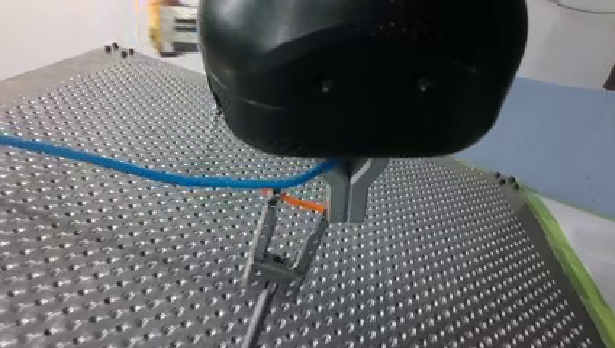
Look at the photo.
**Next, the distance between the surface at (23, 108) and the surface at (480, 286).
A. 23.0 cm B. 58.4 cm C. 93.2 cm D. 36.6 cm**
B.

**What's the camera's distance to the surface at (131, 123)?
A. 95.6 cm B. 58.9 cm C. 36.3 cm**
B.

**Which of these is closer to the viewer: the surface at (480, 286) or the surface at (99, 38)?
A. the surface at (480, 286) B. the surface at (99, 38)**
A.

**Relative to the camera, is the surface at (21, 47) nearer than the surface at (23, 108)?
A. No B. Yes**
A.

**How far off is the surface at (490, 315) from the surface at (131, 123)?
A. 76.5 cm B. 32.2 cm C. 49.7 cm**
C.

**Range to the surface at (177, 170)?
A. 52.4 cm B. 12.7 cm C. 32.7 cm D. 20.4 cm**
A.

